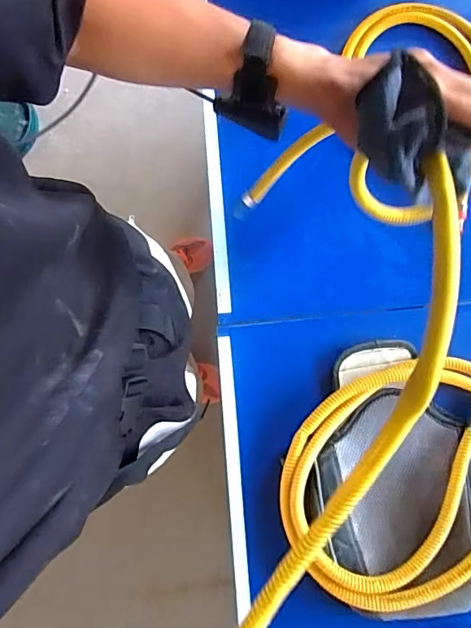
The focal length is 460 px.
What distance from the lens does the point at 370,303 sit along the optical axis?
0.72 m

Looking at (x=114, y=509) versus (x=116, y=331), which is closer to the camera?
(x=116, y=331)

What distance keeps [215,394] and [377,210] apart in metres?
0.97

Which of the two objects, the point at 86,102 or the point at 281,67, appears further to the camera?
the point at 86,102

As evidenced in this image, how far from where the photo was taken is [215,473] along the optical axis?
158.4cm

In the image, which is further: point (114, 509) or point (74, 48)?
point (114, 509)

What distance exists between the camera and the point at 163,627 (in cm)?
137.2

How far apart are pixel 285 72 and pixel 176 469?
4.724 feet

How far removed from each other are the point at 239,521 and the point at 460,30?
869 mm

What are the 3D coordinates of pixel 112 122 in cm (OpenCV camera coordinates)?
(-42.5, -67.8, 150.6)

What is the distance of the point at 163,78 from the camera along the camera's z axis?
14.42 inches

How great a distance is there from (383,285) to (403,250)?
0.07 m

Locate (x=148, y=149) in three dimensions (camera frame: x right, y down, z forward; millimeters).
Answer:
(-306, -598, 1550)

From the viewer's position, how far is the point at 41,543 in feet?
1.15

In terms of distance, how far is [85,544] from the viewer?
1499 millimetres

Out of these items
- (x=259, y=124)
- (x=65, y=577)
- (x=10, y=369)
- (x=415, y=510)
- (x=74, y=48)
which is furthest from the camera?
(x=65, y=577)

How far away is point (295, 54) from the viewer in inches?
13.27

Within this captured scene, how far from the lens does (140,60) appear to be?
34.7 cm

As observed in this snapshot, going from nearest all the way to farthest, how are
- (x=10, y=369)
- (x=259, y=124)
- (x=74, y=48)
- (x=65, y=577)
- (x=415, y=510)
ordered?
(x=10, y=369), (x=74, y=48), (x=259, y=124), (x=415, y=510), (x=65, y=577)

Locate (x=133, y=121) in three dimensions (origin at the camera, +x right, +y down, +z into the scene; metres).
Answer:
(-0.352, -0.675, 1.491)

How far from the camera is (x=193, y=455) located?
5.281ft

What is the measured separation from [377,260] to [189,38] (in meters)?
0.49

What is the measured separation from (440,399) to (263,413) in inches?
10.70
